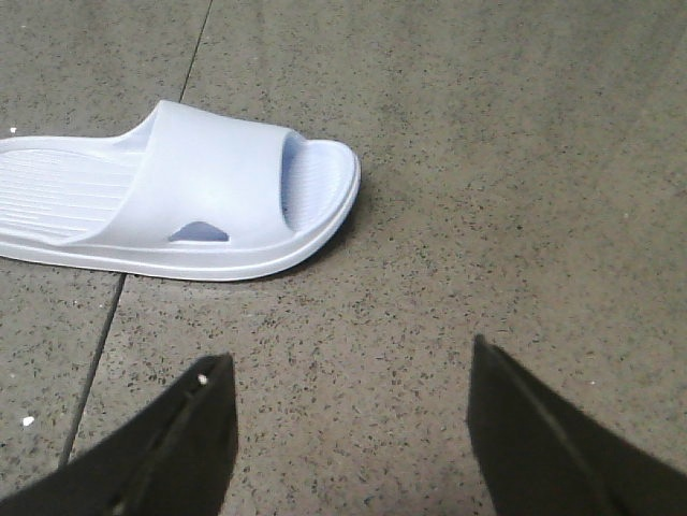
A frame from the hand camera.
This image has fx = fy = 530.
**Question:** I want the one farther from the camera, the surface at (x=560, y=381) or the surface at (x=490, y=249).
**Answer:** The surface at (x=490, y=249)

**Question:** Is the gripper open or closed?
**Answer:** It is open.

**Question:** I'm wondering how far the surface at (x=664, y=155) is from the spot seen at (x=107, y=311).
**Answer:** 39.0 cm

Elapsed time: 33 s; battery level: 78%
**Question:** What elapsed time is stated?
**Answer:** 33 seconds

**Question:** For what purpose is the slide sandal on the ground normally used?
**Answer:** Wearing on the foot

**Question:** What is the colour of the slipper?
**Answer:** The slipper is white.

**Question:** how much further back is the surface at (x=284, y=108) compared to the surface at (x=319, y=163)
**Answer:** 7.7 cm

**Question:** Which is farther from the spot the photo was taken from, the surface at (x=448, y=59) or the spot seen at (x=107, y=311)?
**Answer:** The surface at (x=448, y=59)

